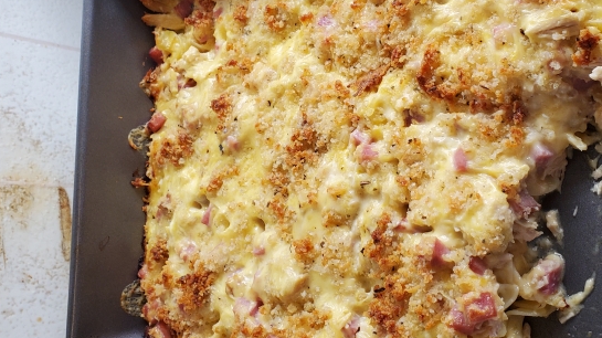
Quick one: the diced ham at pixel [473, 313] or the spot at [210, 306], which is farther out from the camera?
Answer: The spot at [210, 306].
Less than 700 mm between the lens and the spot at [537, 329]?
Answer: Yes.
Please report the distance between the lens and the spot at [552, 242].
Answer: 514 mm.
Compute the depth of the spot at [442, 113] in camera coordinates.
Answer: 517 mm.
